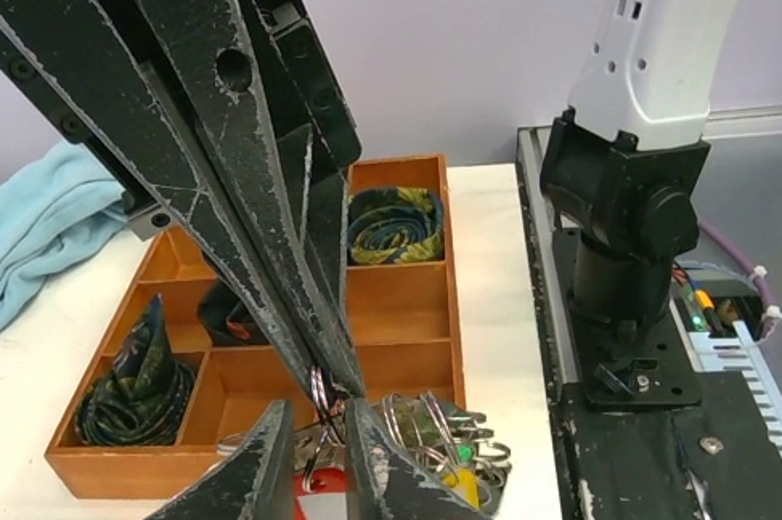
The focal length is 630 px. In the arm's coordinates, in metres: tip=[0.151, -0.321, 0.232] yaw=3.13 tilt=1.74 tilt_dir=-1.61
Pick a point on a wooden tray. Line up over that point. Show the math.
Wooden tray: pixel (402, 307)
Going straight down, the gripper lands: below the image
Gap right in the image ≈ 0.024 m
Gap up in the image ≈ 0.281 m
Image right, in the arm's axes = (cos(yaw), sin(yaw)) = (cos(3.13), sin(3.13)) = (-1.000, 0.012)
Image up, in the arm's axes = (-sin(yaw), cos(yaw)) = (-0.012, -1.000)
Move = gap right * image right + gap up * image up = 0.024 * (-1.000, 0.012) + 0.281 * (-0.012, -1.000) = (-0.027, -0.281) m
Goal = tip + move = (0.151, -0.321) + (-0.027, -0.281) = (0.124, -0.602) m
Distance to move = sqrt((-0.027)^2 + (-0.281)^2) = 0.282 m
Lined up already (within 0.02 m)? 0.282 >= 0.02, so no
